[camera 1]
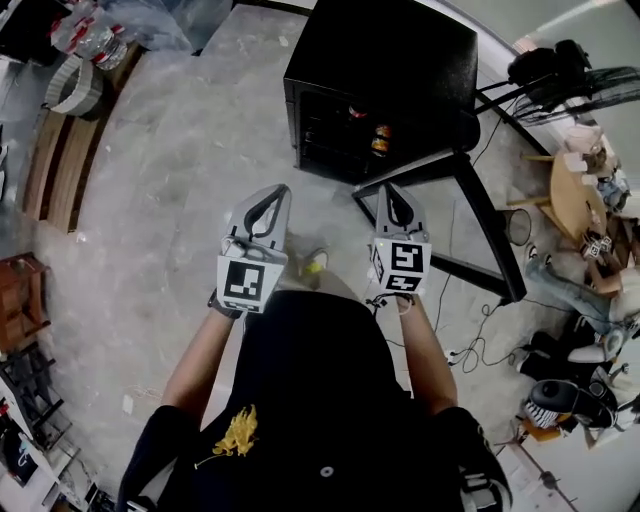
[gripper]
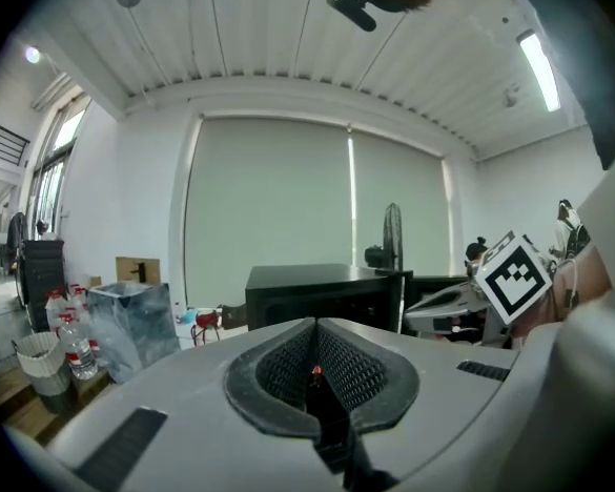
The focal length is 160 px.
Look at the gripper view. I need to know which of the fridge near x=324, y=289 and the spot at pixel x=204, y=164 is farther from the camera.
spot at pixel x=204, y=164
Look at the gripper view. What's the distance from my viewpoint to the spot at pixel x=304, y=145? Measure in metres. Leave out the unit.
1.53
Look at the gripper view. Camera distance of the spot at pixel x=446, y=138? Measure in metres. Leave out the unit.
1.62
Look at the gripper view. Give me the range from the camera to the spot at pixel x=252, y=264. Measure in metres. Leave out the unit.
1.48
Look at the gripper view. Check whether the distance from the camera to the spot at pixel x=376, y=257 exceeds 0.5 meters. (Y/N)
Y.
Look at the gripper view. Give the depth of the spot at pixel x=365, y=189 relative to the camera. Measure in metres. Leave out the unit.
1.66
